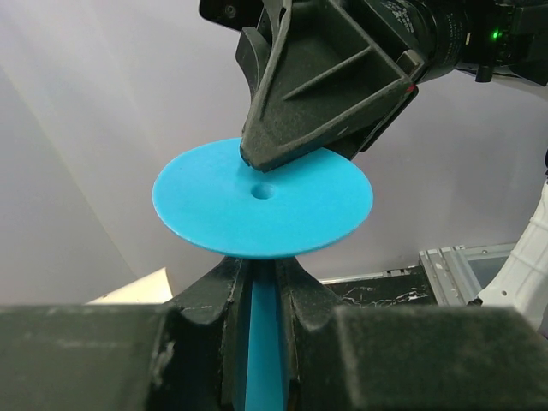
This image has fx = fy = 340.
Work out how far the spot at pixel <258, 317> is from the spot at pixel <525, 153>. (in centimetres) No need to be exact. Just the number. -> 70
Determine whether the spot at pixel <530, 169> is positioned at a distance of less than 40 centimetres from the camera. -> No
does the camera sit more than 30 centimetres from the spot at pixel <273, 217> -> No
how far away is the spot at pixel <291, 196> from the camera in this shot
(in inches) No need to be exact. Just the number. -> 4
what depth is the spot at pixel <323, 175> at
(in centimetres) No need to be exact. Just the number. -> 12
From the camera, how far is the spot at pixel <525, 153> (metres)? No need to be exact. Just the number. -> 0.61
